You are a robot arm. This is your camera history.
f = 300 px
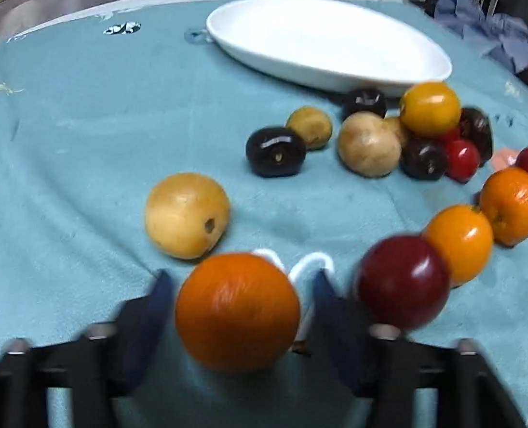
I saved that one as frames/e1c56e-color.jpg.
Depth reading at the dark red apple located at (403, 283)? around 3.9 inches
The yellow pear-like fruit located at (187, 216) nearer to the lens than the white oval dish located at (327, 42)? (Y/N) Y
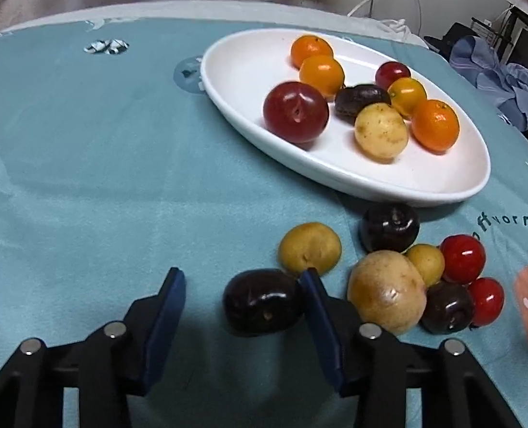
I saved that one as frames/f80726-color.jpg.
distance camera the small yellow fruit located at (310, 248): around 5.0 inches
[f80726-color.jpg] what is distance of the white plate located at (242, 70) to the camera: around 9.4 inches
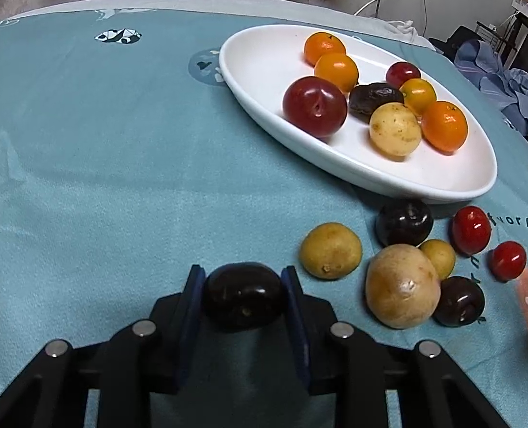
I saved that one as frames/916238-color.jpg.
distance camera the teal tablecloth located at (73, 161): around 5.9 inches
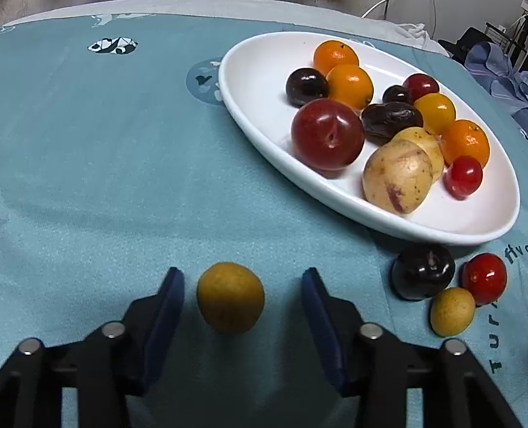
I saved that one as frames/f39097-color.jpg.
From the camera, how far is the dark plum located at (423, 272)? around 4.8 inches
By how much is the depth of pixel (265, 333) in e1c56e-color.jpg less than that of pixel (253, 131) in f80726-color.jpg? 2.4 inches
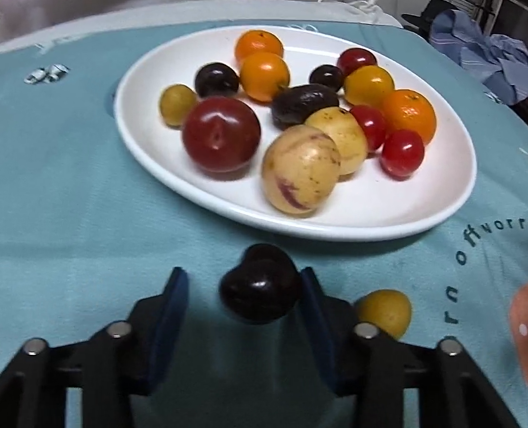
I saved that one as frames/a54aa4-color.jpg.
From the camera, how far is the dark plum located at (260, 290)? around 4.1 inches
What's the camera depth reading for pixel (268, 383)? around 4.1 inches
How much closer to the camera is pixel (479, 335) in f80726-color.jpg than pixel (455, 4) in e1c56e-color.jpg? 24.5 inches
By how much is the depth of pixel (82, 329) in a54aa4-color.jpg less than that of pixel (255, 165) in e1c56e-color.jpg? 2.1 inches
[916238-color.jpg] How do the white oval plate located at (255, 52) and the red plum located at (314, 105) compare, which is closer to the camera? the red plum
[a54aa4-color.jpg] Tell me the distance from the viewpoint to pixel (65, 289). around 4.5 inches
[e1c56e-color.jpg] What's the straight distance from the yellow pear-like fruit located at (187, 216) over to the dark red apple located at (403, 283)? around 3.4 inches
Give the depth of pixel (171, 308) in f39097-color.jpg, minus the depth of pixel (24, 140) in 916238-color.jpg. -2.1 inches
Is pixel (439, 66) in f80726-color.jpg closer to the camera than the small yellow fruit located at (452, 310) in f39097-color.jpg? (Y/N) N
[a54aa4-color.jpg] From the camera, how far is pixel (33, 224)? around 5.1 inches
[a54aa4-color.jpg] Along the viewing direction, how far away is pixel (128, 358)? around 2.6 inches
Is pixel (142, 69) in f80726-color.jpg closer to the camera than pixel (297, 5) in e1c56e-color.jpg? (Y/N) Y
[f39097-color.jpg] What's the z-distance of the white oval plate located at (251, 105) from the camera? around 7.7 inches
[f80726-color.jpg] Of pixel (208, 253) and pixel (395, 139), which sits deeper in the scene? pixel (395, 139)
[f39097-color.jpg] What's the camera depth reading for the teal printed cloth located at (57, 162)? around 5.8 inches
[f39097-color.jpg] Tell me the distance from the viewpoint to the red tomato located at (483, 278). around 5.1 inches
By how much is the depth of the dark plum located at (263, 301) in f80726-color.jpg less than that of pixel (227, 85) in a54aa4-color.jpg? 3.3 inches
